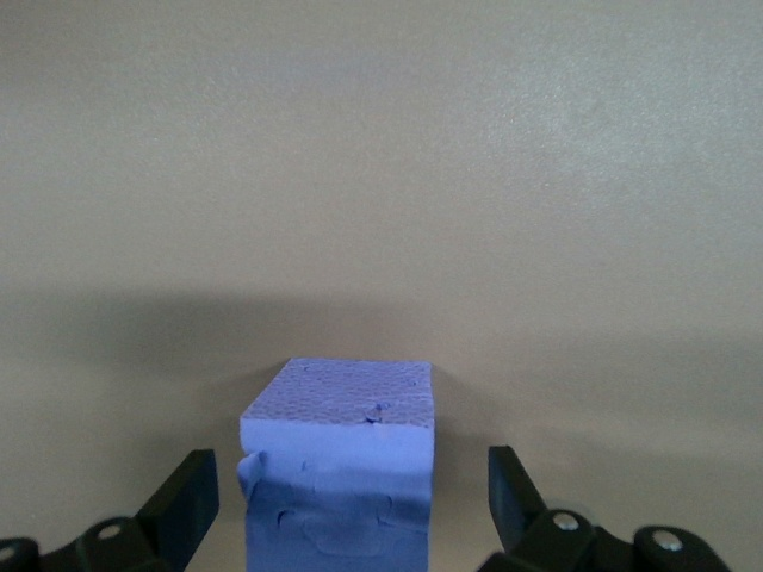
How far is the light blue block at (337, 435) from where the fingertips are?
A) 0.08 meters B) 0.04 meters
B
